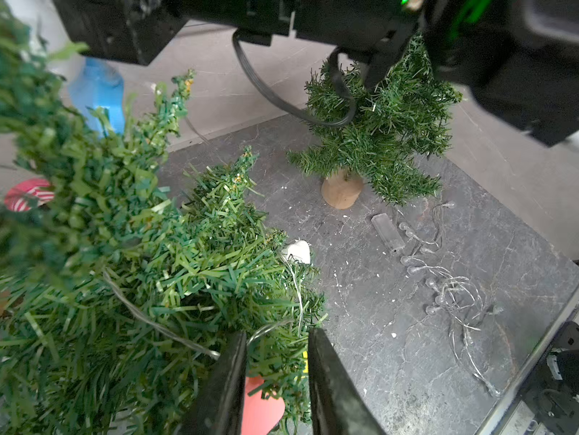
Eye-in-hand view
Q1. Estimate the camera's range to the spot at pixel (321, 92). Answer in inches.
A1. The spot at pixel (321, 92) sits about 14.6 inches away.

Q2. Give me the range from the camera to the spot at pixel (311, 102). Answer in inches.
A2. Approximately 15.1 inches.

Q3. distance from camera to the spot at pixel (478, 231)? Answer in inches.
A3. I'd estimate 22.6 inches.

Q4. distance camera the spot at pixel (403, 311)
Answer in inches.
A4. Somewhere near 17.9 inches.

